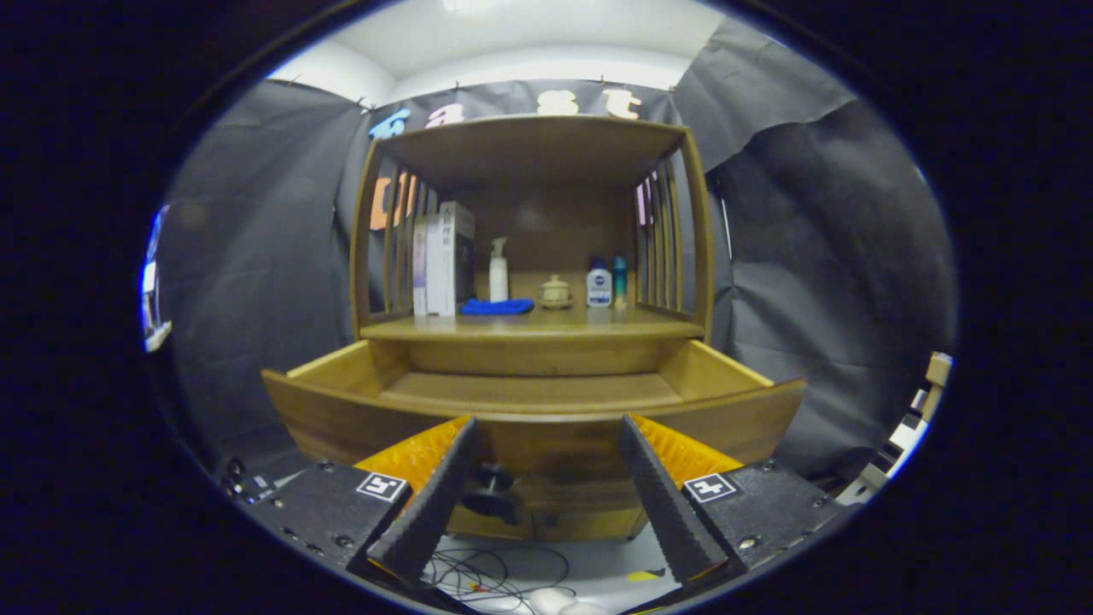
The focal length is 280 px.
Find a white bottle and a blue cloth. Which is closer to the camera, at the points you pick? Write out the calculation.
White bottle: at (499, 266), depth ≈ 64.7 cm
Blue cloth: at (514, 306), depth ≈ 57.1 cm
Compare the depths: 57.1 < 64.7
Closer to the camera: blue cloth
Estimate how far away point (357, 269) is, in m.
0.35
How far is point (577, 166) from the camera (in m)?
0.52
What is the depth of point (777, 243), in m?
0.66
